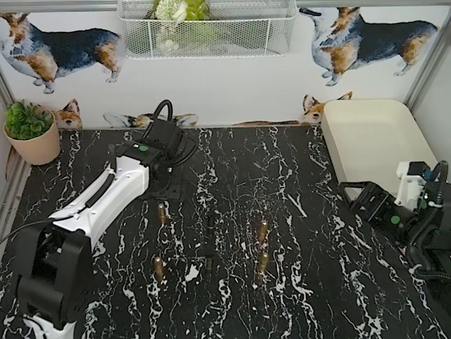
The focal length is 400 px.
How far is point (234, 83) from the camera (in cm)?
114.0
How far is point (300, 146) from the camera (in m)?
1.20
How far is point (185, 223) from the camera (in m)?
1.02
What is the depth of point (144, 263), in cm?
95.4
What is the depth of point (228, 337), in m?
0.84
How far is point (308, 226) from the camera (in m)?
1.01
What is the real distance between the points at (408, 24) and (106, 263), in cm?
96.9
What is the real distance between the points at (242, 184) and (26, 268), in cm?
68.7
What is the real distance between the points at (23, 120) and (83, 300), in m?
0.67
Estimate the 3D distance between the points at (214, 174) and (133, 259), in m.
0.33
